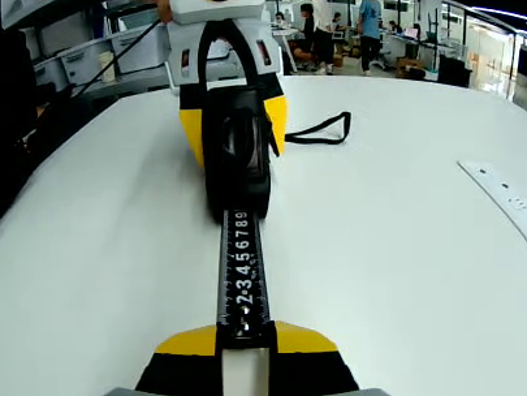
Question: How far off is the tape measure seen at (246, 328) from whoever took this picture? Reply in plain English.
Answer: Along the camera's viewing axis, the tape measure seen at (246, 328) is 12 centimetres out.

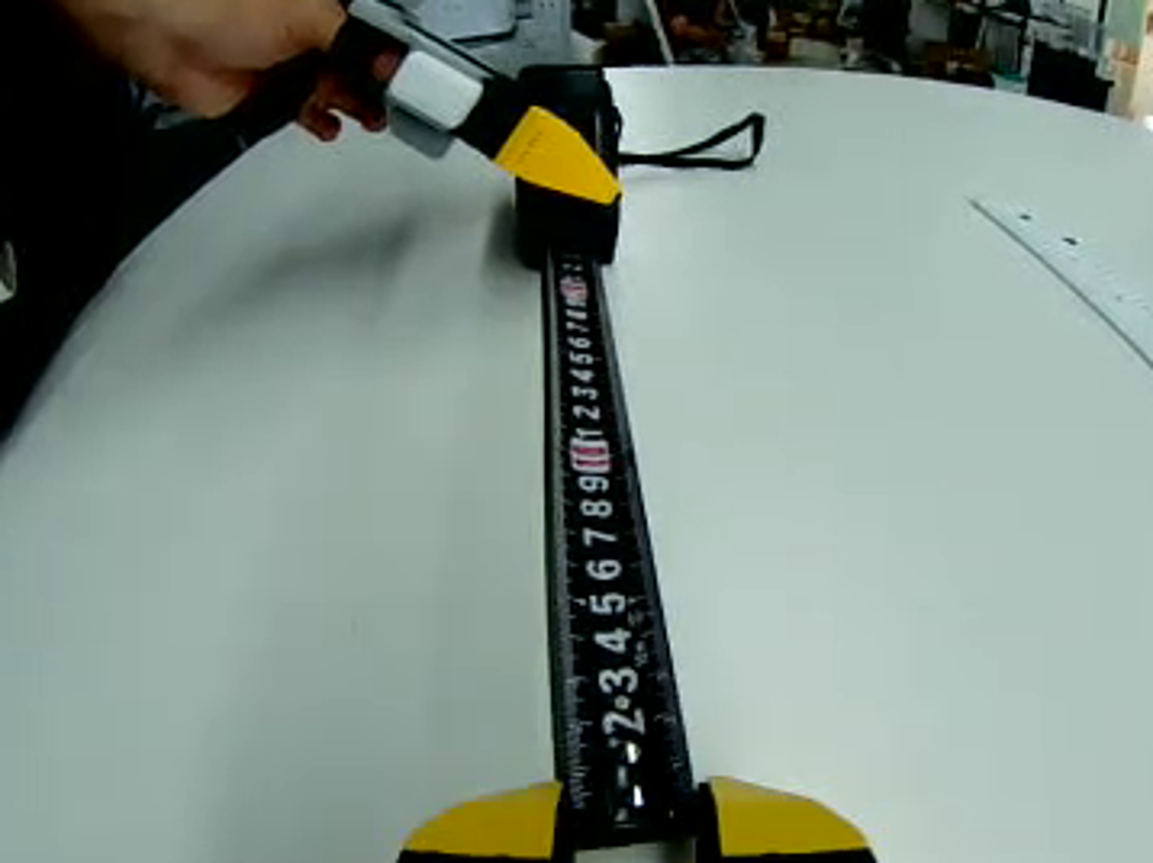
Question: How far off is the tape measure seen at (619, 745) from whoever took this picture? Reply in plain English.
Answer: Along the camera's viewing axis, the tape measure seen at (619, 745) is 12 centimetres out.

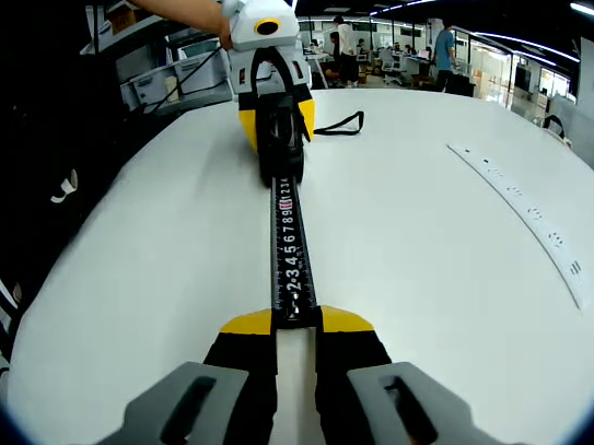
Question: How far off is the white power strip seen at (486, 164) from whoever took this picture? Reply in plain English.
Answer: Along the camera's viewing axis, the white power strip seen at (486, 164) is 25 centimetres out.

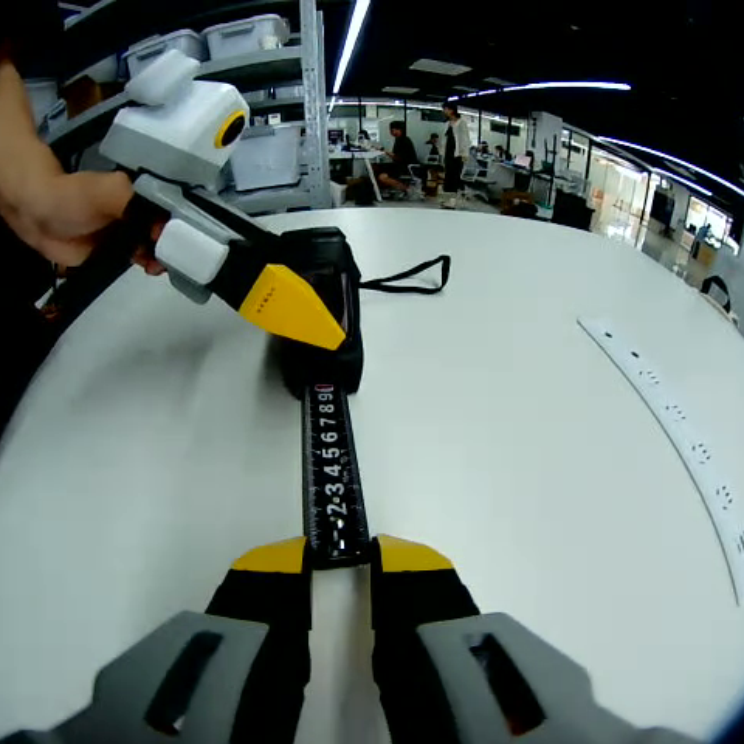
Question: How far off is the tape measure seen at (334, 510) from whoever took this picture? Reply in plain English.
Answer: Along the camera's viewing axis, the tape measure seen at (334, 510) is 12 centimetres out.

